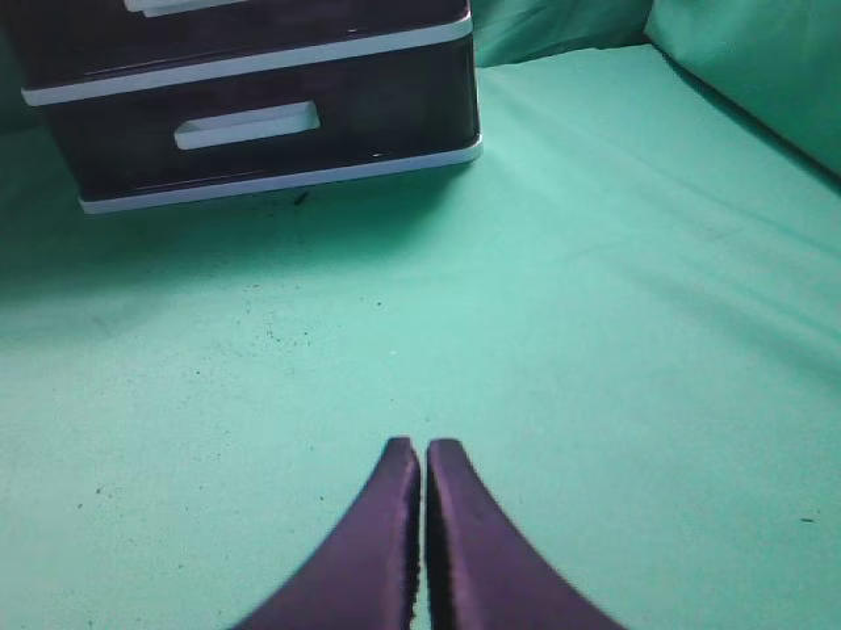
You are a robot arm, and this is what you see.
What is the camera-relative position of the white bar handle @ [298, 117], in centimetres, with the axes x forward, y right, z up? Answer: (43.7, -8.4, 11.8)
